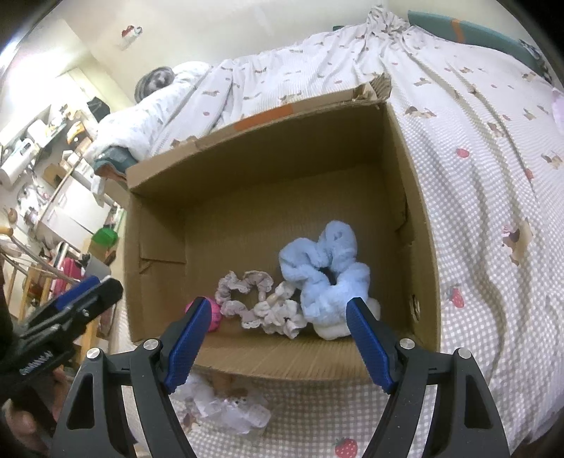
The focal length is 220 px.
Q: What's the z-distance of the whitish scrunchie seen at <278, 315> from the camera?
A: Along the camera's viewing axis, the whitish scrunchie seen at <278, 315> is 19.7 cm out.
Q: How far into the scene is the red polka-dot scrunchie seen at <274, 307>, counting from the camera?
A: I don't see a red polka-dot scrunchie.
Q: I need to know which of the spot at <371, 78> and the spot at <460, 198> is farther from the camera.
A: In terms of distance to the camera, between the spot at <371, 78> and the spot at <460, 198> the larger belongs to the spot at <371, 78>.
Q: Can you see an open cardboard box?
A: Yes
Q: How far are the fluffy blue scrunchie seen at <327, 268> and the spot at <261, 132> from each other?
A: The straight-line distance between the fluffy blue scrunchie seen at <327, 268> and the spot at <261, 132> is 12.9 cm.
